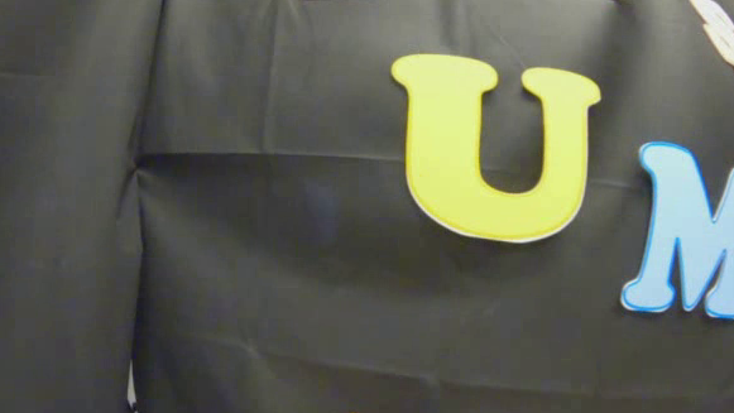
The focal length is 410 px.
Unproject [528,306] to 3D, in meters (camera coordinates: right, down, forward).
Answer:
(0.284, 0.174, 0.629)

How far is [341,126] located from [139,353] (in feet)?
2.402

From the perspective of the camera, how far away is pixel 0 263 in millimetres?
466

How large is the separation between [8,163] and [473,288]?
0.833 meters

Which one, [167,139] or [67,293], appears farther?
[167,139]

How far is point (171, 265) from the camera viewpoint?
757 mm

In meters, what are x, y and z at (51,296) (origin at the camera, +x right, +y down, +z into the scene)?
(-0.583, 0.184, 0.567)

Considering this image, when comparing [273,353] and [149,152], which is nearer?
[273,353]

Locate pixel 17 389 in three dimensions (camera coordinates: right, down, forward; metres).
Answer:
(-0.628, 0.387, 0.462)

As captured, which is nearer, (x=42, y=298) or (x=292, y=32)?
(x=42, y=298)

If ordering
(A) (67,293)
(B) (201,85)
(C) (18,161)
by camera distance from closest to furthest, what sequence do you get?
(C) (18,161)
(A) (67,293)
(B) (201,85)

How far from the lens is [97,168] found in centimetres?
68.5

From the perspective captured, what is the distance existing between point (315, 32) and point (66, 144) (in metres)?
0.548

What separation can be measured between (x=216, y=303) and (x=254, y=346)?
12.4cm

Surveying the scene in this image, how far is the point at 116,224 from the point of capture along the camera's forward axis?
73.9cm

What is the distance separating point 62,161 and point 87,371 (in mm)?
523

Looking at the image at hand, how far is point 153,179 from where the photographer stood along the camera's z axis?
2.559ft

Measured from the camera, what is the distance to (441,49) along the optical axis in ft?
2.200

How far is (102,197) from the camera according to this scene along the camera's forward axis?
0.699 metres

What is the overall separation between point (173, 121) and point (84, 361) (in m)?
0.633

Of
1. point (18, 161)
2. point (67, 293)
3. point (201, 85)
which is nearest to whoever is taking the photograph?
point (18, 161)

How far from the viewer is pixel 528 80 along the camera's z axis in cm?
62.6

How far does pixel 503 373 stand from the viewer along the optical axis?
631 mm
